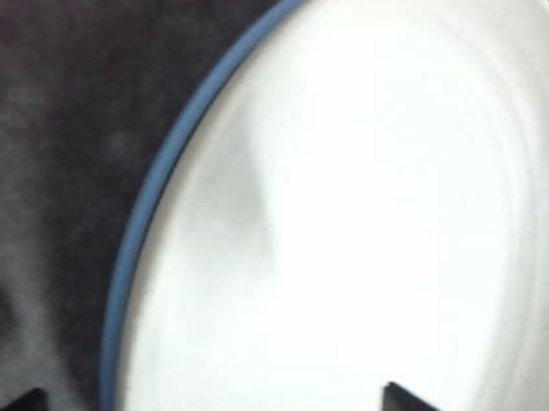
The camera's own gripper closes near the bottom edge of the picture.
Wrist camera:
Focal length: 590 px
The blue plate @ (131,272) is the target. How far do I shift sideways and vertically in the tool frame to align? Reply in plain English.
Aligning the claw with the blue plate @ (131,272) in the gripper's frame takes 2.0 cm to the left and 2.1 cm up.
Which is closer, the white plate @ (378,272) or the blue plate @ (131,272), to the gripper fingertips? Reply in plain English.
The fingertips lie closer to one of the white plate @ (378,272) and the blue plate @ (131,272): the blue plate.
